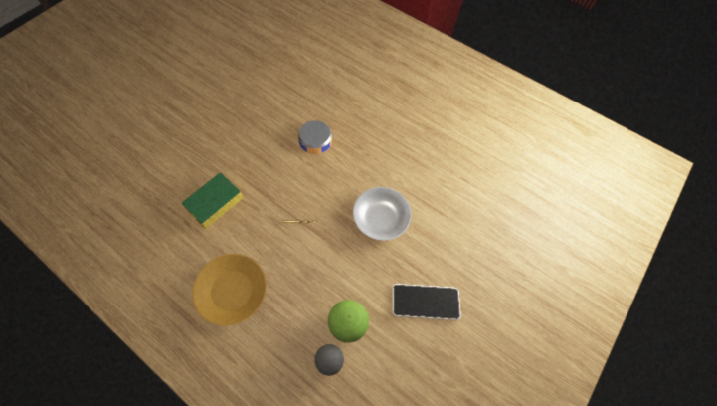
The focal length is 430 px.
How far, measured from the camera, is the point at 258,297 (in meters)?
0.89

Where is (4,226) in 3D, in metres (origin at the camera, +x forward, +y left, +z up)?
(1.856, 1.601, -0.106)

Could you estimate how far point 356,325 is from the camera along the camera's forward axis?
0.82 metres

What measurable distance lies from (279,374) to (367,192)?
0.43 meters

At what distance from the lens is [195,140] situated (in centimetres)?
106.1

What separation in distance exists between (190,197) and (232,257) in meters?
0.17

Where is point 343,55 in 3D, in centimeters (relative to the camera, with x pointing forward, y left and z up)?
(121.7, 4.4, 42.8)

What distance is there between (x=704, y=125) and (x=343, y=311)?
2.48 meters

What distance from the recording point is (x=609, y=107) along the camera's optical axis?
2351 mm

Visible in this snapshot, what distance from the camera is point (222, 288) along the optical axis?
89.9 cm

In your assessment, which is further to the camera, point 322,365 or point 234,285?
point 234,285

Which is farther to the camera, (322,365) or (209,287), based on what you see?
(209,287)

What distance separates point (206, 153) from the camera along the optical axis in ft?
3.43

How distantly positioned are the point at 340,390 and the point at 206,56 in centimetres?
94.9

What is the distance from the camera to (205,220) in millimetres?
930

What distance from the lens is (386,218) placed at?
3.259 ft

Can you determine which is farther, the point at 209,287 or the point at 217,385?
the point at 209,287

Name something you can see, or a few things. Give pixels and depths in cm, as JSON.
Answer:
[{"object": "can", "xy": [314, 136], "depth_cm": 104.5}, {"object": "plate", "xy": [229, 290], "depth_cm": 89.8}, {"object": "phone", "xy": [426, 302], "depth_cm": 90.9}, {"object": "bowl", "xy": [382, 213], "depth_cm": 99.8}]
